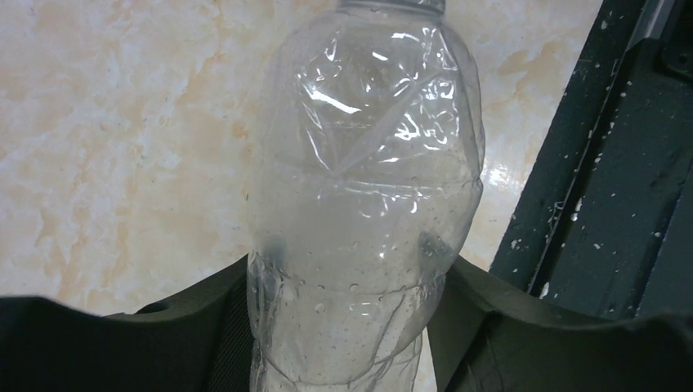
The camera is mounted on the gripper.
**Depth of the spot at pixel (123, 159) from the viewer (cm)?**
26.0 cm

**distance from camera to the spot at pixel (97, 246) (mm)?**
253 mm

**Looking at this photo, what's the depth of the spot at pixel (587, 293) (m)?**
0.248 m

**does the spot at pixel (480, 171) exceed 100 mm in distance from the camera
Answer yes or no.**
yes

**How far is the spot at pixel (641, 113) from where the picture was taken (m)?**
0.261 m

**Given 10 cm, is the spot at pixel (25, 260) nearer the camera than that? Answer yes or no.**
no

